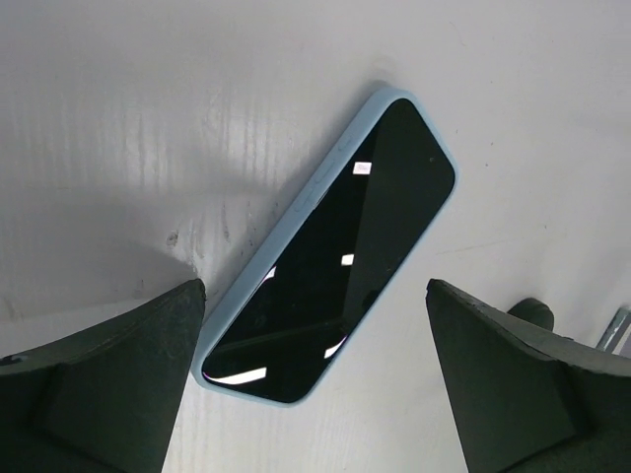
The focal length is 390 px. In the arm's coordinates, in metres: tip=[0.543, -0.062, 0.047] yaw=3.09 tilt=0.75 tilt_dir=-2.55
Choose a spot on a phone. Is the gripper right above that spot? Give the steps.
Phone: at (290, 312)
Where the gripper would land: (291, 270)
Offset right in the picture ≈ -0.001 m
Offset up in the picture ≈ -0.021 m
Picture right, in the arm's axes = (cos(yaw), sin(yaw)) = (cos(3.09), sin(3.09)) = (-0.999, 0.052)
Picture up, in the arm's axes = (-sin(yaw), cos(yaw)) = (-0.052, -0.999)
Move = offset right · picture right + offset up · picture up = -0.001 · (-0.999, 0.052) + (-0.021) · (-0.052, -0.999) = (0.002, 0.021) m
Target = tip + move = (0.543, -0.062) + (0.002, 0.021) = (0.545, -0.041) m
Distance to move = √(0.002² + 0.021²) = 0.021 m
Lined up (within 0.02 m)? 0.021 ≥ 0.02, so no
